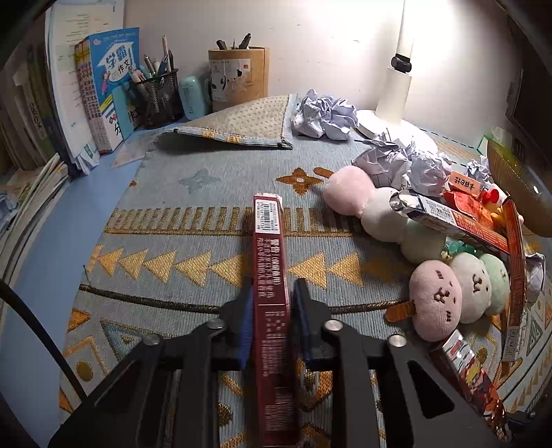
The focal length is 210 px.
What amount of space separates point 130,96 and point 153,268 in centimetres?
33.9

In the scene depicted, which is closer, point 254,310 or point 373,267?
point 254,310

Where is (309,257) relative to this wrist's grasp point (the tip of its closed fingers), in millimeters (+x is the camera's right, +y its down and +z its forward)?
(26, -16, 16)

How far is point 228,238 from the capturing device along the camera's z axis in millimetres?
155

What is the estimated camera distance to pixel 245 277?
135mm

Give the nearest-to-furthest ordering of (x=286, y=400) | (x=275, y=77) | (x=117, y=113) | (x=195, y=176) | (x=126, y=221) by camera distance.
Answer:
(x=286, y=400) → (x=126, y=221) → (x=195, y=176) → (x=117, y=113) → (x=275, y=77)

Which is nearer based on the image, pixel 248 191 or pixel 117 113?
pixel 248 191

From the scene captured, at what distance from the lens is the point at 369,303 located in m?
0.124

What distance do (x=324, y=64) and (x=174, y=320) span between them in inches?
16.67

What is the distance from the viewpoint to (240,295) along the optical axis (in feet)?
0.332

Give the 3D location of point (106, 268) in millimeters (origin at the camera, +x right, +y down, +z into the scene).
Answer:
(-135, 31, 131)

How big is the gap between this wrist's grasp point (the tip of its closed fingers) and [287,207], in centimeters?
7.2

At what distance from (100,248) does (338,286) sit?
19.7 centimetres

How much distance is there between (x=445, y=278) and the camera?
0.097 metres

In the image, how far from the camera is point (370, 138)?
26.5 cm

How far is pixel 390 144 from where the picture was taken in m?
0.154

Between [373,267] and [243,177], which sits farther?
[243,177]

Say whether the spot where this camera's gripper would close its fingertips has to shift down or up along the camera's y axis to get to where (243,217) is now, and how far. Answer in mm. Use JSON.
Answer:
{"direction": "up", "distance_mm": 45}

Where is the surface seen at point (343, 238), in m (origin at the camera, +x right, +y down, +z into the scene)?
(0.053, 0.006, 0.157)

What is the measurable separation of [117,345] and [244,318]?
0.099 metres

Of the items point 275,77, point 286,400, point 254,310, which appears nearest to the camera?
point 286,400

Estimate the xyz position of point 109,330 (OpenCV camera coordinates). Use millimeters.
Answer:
(-112, 68, 102)

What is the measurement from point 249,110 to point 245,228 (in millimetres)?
184

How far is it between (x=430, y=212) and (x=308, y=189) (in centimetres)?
11.1

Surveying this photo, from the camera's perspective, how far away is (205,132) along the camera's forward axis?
21.6 centimetres

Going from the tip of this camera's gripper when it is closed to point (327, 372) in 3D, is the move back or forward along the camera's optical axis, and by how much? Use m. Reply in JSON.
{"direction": "back", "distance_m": 0.034}

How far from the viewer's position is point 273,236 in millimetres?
129
